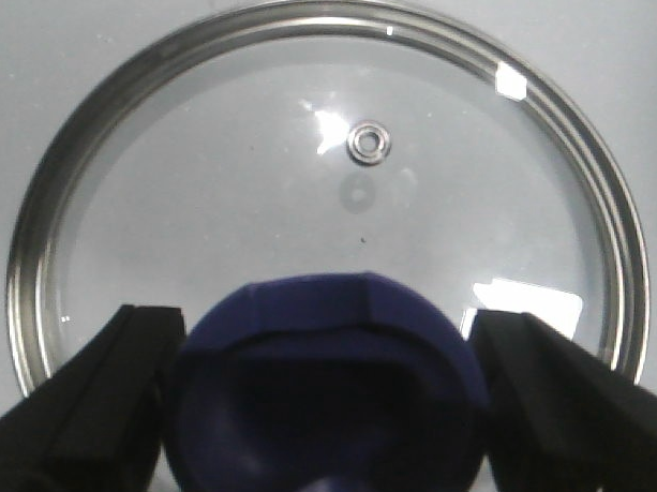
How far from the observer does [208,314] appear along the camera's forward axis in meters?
0.094

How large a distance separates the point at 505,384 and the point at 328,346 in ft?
0.102

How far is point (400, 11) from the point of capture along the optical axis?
13.6 cm

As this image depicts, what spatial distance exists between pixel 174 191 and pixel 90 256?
0.102 ft

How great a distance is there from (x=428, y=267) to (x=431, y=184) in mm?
24

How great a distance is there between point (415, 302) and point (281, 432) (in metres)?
0.036

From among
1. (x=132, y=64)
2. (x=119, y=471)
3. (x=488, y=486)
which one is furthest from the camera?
(x=488, y=486)

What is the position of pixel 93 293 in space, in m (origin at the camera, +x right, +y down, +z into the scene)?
(-0.068, 0.014, 0.154)

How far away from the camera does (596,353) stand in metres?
0.156

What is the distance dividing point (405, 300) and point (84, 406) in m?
0.054

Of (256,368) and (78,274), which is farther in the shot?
(78,274)

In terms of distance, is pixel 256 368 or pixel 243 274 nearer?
pixel 256 368

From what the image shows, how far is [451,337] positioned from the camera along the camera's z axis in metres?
0.096

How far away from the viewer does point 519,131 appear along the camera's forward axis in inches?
5.65

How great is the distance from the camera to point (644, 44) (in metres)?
0.139

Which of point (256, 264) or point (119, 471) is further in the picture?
point (256, 264)

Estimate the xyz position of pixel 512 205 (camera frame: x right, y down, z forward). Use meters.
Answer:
(0.052, -0.012, 0.148)

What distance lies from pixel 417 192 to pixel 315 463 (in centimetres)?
7.7

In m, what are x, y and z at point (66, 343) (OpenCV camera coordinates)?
(-0.077, 0.029, 0.157)

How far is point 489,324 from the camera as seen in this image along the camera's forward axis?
0.102m

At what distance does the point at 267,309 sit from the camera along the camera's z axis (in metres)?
0.096

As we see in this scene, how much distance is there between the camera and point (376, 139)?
0.144 meters

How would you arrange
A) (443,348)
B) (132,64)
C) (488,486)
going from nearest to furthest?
(443,348) → (132,64) → (488,486)
